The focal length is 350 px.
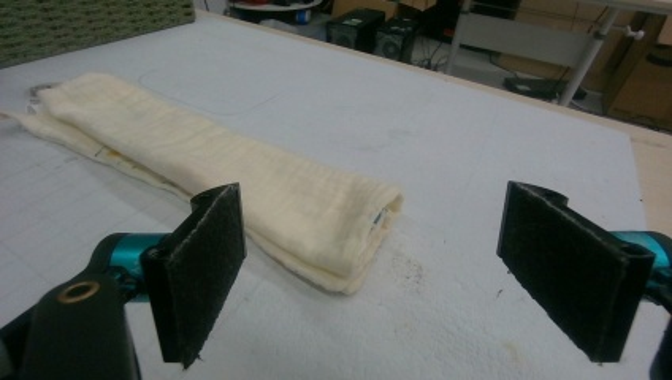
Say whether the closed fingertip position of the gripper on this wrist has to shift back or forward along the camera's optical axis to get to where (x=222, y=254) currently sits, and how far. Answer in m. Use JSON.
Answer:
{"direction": "back", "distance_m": 0.026}

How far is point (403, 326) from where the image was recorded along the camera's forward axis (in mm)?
172

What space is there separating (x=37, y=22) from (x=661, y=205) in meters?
0.616

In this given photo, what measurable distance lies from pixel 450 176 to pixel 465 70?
2.334 meters

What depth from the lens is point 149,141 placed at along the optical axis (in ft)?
0.773

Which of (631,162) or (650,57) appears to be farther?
(650,57)

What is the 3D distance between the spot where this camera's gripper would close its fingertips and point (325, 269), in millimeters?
74

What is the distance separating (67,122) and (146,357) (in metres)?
0.217

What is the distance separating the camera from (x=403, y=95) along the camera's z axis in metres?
0.377

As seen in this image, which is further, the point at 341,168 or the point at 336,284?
the point at 341,168

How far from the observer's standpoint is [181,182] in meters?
0.213

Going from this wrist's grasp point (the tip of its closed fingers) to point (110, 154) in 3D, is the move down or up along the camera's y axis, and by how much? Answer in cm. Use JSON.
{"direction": "up", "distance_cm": 3.2}

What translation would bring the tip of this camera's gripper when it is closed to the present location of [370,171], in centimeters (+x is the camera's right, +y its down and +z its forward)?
(1.8, -2.0, 15.6)

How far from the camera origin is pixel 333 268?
0.172 metres

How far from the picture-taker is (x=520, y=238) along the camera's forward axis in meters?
0.091

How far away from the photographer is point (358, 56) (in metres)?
0.466

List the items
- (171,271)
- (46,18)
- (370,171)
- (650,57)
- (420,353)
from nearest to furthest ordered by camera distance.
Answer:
(171,271)
(420,353)
(370,171)
(46,18)
(650,57)

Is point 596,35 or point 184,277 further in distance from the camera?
point 596,35

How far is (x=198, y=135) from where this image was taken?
252mm

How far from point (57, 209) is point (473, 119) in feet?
1.150

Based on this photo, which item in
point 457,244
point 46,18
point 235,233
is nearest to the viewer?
point 235,233

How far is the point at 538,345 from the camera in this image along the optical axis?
0.169 metres

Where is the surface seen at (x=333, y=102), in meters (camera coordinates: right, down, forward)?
(-0.002, -0.090, 0.354)

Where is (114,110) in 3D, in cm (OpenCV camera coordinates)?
(-18.3, -6.6, 28.3)

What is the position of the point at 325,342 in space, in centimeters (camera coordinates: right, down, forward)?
(-0.5, 7.3, 16.3)

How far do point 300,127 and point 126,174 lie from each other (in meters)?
0.143

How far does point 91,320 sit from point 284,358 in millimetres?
121
